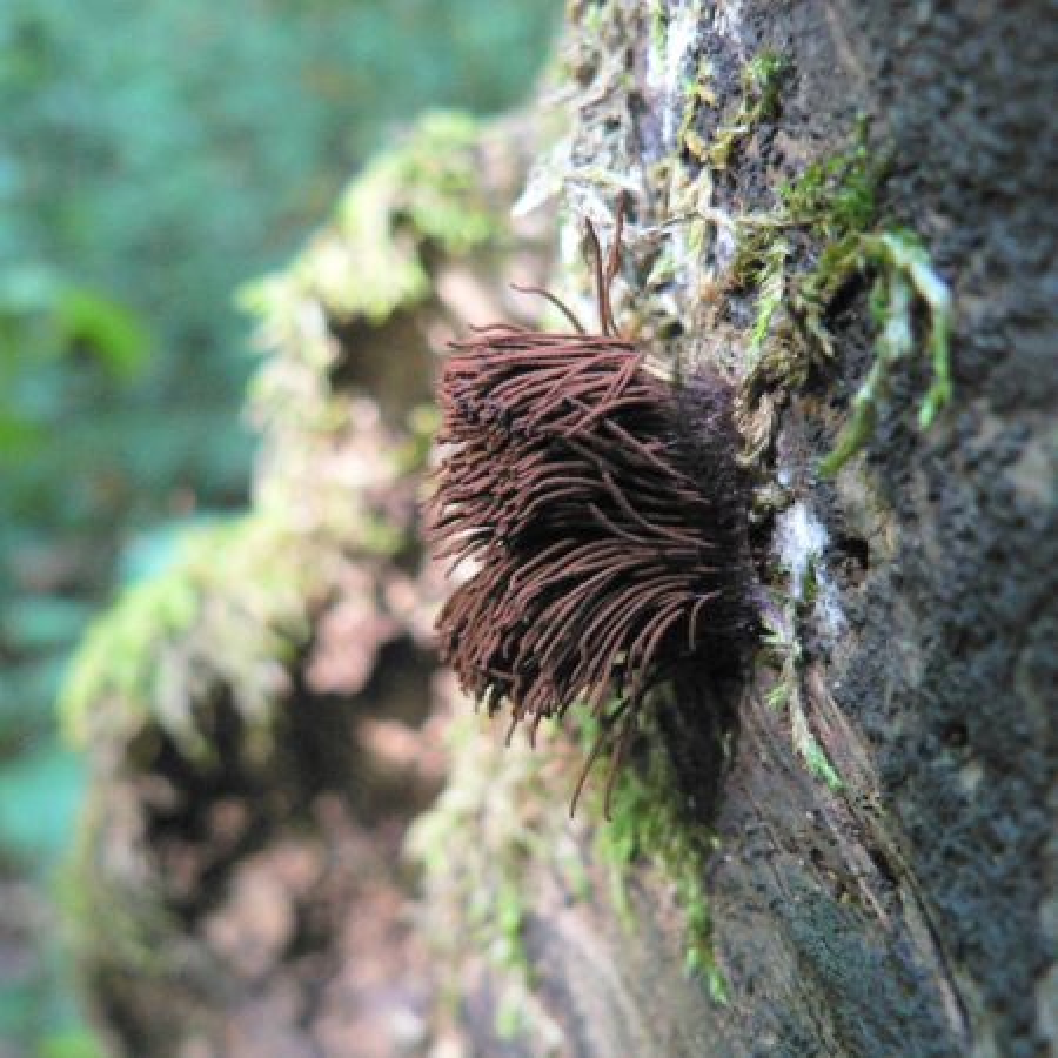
gripper aperture needed for the moss clump at pixel (809, 292)? [m] Digits only.
=> 0.011
Can u tell how long the moss clump at pixel (809, 292) is
[m] Digits only.
=> 0.017
depth from camera for the moss clump at pixel (809, 292)
[m] Digits only.
=> 0.084
real length of the brown sporangia at pixel (581, 518)? [m] Digits only.
=> 0.032
